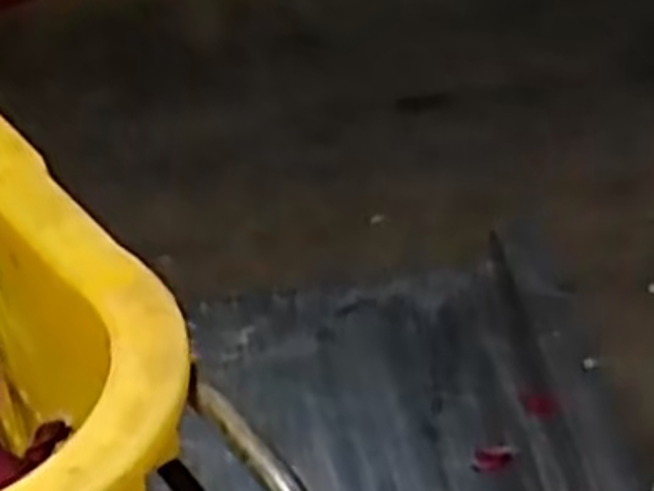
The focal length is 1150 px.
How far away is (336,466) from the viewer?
66.2 centimetres

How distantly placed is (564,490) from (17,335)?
326 millimetres

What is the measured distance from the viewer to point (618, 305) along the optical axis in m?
2.12

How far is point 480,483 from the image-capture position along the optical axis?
648 mm

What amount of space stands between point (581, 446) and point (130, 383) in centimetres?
36.4

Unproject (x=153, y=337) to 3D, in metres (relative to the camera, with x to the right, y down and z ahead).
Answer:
(-0.048, 0.025, 0.319)

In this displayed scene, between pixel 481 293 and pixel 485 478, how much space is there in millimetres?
158

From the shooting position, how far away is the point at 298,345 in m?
0.76

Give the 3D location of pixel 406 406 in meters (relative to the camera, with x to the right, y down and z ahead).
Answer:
(0.049, 0.099, 0.699)

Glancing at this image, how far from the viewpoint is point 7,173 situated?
0.40m

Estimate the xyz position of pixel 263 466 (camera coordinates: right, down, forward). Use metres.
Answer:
(-0.016, 0.057, 0.297)

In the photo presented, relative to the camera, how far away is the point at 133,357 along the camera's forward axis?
313 millimetres

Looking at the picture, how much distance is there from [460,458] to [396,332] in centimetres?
12.4

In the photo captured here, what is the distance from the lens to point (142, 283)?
1.106ft

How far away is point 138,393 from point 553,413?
435mm

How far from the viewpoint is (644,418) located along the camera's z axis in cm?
174.6

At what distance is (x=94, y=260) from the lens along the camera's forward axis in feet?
1.16
